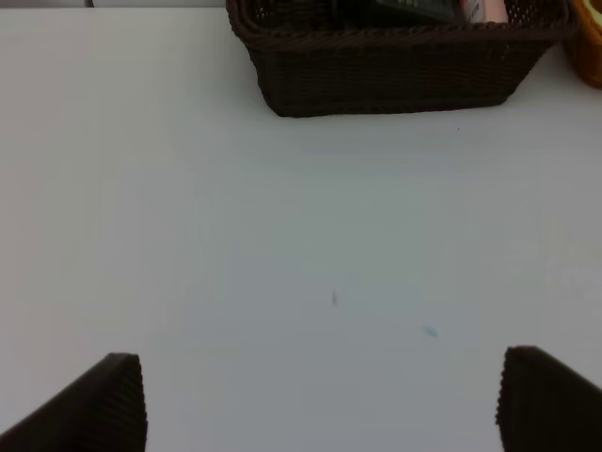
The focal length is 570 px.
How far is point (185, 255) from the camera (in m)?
0.440
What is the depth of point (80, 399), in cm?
9.6
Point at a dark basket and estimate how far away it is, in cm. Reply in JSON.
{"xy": [395, 75], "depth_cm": 50.1}
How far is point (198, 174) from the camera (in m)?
0.488
